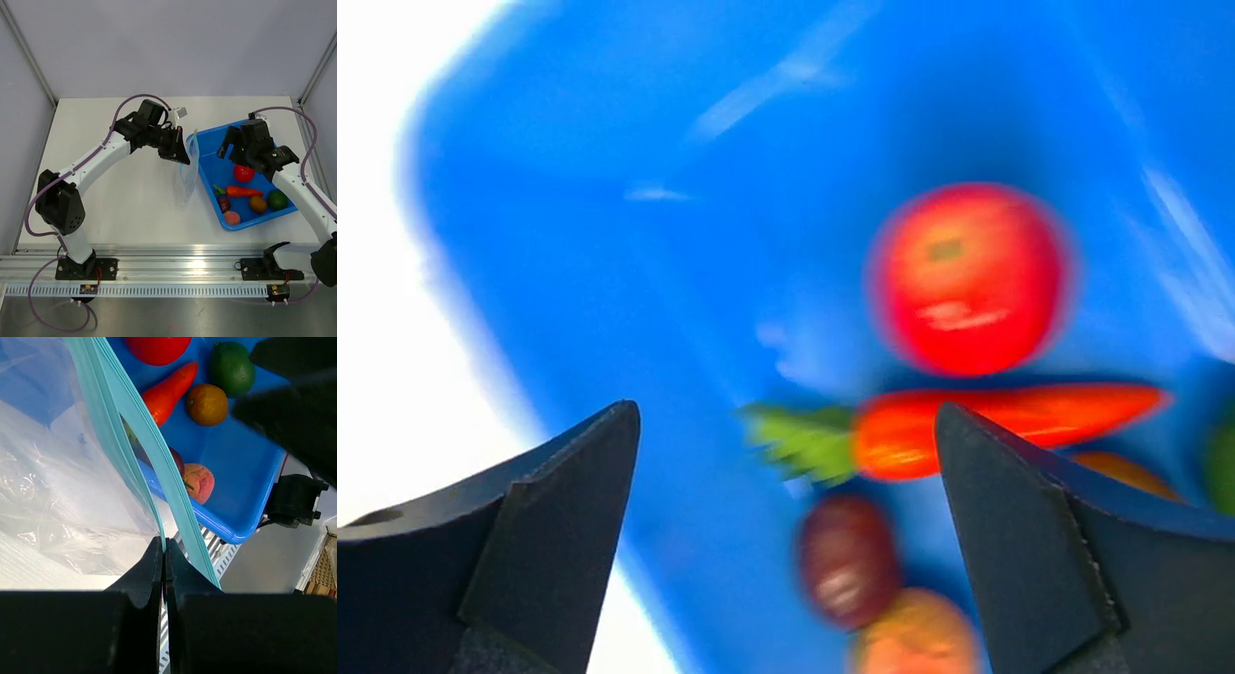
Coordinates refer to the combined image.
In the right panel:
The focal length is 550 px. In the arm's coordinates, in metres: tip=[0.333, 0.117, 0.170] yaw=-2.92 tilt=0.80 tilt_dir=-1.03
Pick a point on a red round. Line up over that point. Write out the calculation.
Red round: pixel (969, 278)
Spot straight below the gripper: (876, 344)
Offset right in the picture ≈ 0.047 m
Offset up in the picture ≈ 0.036 m
Picture right, in the arm's axes = (cos(yaw), sin(yaw)) = (cos(-2.92), sin(-2.92)) = (-0.976, -0.220)
Picture up, in the arm's axes = (-sin(yaw), cos(yaw)) = (0.220, -0.976)
Move = offset right * picture right + offset up * picture up = 0.047 * (-0.976, -0.220) + 0.036 * (0.220, -0.976) = (-0.038, -0.045) m
Target = tip + move = (0.333, 0.117) + (-0.038, -0.045) = (0.295, 0.072) m
Length of the move = sqrt((-0.038)^2 + (-0.045)^2) = 0.059 m
Lined up already (within 0.02 m)? 0.059 >= 0.02, so no
